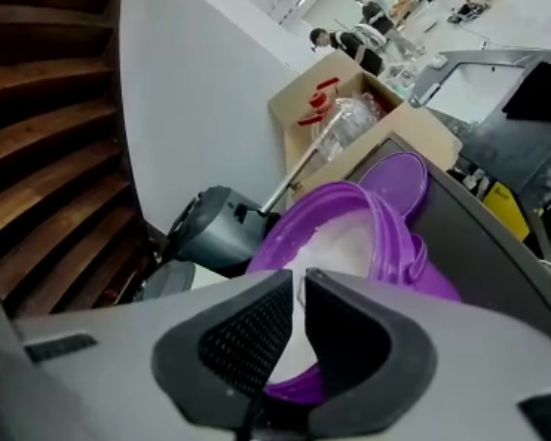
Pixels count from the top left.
Distance from camera: which is greater, the tub at (336, 227) or the point at (186, 2)? Answer in a sentence. The point at (186, 2) is the farther one.
How far is the point at (348, 195) from me, looking through this camera? Tell me briefly. Roughly 18.3 centimeters from the viewpoint.
camera to the point at (312, 236) distance pls
Tell me briefly. Roughly 23.3 centimeters from the viewpoint.
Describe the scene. A gripper points at a purple container holding something white, with an open box and a dark grey item behind it. Curved-looking wooden slats are on the left next to a pale wall. In the background there is a person in dark clothing and a cluttered, bright room.
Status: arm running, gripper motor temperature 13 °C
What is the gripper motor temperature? The gripper motor temperature is 13 °C.
I'd like to know which is nearer the camera: the point at (171, 196) or the point at (132, 34). Answer in a sentence. The point at (132, 34) is nearer the lens.
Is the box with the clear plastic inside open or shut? It's open.
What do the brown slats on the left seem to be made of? They seem to be made of wood.
